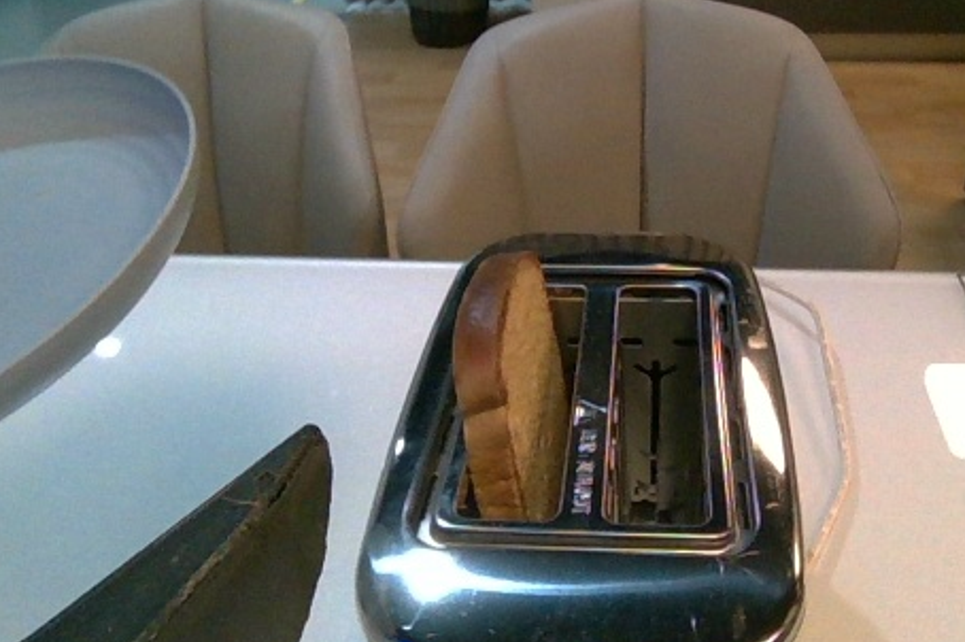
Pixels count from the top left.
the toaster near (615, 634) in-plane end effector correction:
Left 6 mm, down 153 mm.
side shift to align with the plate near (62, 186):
Left 221 mm.
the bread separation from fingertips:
220 mm.
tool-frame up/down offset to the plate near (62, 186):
Down 65 mm.
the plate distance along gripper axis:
223 mm.
